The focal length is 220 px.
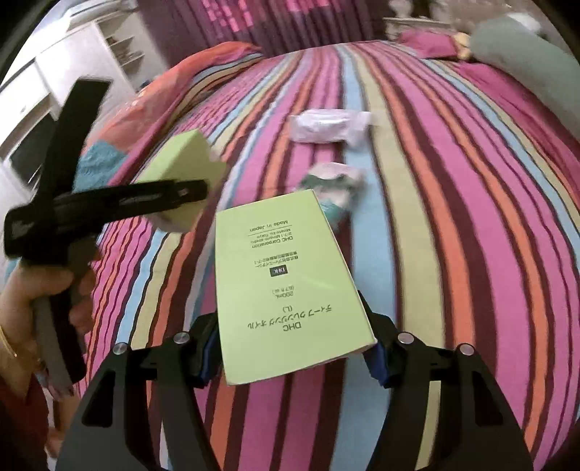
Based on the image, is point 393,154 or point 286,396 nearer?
point 286,396

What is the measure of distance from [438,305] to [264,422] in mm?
154

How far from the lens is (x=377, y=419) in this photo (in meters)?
0.103

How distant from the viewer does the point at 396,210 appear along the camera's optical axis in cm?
18.8

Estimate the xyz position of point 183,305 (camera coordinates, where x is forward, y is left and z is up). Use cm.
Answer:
(20.1, 11.2, -6.9)

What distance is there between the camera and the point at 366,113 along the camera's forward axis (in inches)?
10.02

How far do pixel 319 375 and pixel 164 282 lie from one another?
0.656ft

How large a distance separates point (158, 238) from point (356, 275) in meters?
0.268

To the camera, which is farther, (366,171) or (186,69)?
(186,69)

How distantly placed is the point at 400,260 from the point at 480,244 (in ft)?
0.261

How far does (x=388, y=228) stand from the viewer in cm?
18.0

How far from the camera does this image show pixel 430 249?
15.8 cm

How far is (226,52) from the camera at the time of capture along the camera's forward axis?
79.7cm

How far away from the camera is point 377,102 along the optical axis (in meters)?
0.312

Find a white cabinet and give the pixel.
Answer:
[54, 91]

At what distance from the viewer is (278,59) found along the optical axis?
2.924 feet

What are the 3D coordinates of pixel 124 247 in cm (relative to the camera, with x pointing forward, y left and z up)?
(30.2, 29.0, -1.7)

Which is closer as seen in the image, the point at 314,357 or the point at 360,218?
the point at 314,357
